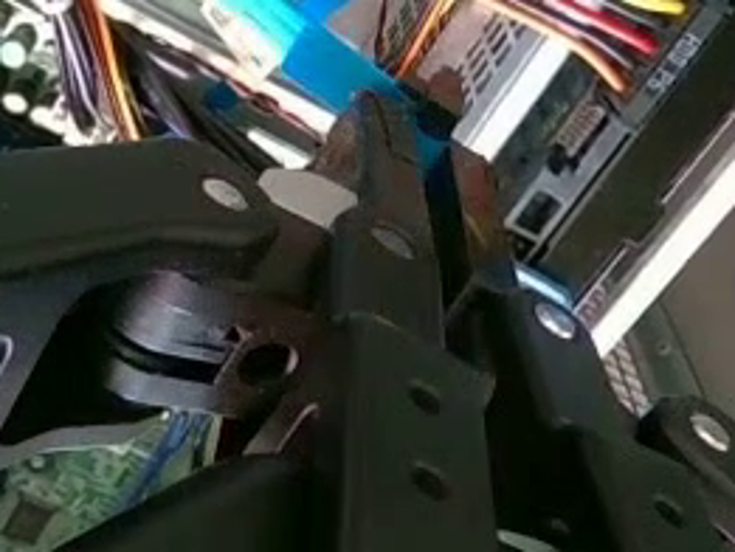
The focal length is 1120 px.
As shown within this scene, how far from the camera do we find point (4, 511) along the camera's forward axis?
414mm

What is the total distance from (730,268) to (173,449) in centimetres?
20.1

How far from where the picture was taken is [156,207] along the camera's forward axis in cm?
10.8

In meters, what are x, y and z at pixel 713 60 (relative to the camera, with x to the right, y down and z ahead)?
(0.057, -0.035, 0.185)

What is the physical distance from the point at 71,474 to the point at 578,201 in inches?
10.54

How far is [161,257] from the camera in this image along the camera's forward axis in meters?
0.11

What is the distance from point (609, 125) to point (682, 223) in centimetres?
2.3

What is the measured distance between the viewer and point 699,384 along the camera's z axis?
0.28m

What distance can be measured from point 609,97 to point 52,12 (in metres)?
0.14

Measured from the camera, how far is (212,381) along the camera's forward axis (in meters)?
0.12

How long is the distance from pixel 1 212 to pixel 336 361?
32mm

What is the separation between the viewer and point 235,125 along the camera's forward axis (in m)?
0.29

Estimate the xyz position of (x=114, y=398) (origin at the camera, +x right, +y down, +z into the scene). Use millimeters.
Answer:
(-26, 12, 112)

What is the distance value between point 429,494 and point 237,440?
34 mm

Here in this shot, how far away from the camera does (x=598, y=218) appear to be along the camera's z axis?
0.658ft

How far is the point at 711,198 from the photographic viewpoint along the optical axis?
19.7cm

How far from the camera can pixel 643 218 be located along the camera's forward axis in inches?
7.90

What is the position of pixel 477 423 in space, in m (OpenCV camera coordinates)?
(0.009, 0.013, 0.097)
